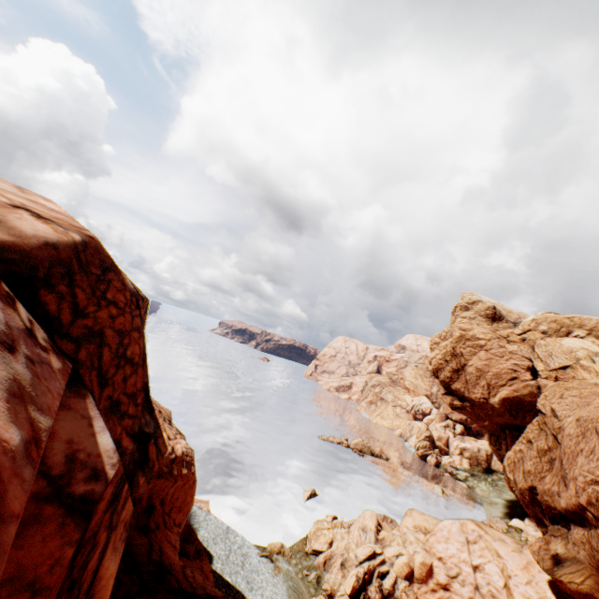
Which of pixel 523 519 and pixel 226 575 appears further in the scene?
pixel 523 519

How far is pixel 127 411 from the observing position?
5867 millimetres

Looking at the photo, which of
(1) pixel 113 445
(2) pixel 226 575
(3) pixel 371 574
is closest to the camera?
(1) pixel 113 445

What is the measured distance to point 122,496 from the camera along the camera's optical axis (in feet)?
14.6

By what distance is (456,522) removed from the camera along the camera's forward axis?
27734 mm

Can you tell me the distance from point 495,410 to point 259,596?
144 feet

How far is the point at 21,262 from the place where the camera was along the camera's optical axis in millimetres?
4641

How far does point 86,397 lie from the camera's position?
4516 millimetres

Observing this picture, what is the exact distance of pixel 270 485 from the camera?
44531mm

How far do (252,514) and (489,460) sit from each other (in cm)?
6934

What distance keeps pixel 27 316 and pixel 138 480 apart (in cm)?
348

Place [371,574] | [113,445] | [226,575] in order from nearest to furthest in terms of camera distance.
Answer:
[113,445] → [226,575] → [371,574]

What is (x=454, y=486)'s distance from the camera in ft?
222

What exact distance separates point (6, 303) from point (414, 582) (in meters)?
37.2

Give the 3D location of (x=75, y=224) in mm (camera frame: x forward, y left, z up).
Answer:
(6742, 5046, 1696)

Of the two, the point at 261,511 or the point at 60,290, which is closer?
the point at 60,290

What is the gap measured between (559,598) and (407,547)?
1145 centimetres

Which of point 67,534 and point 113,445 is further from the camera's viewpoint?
point 113,445

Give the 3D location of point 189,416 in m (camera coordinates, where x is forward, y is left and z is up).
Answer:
(60.38, 22.17, -23.68)

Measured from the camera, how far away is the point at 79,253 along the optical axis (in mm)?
5957

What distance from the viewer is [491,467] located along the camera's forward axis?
76188mm

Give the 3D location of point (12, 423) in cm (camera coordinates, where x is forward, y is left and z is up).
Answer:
(222, 213, -92)

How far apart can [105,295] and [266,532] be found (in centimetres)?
3892
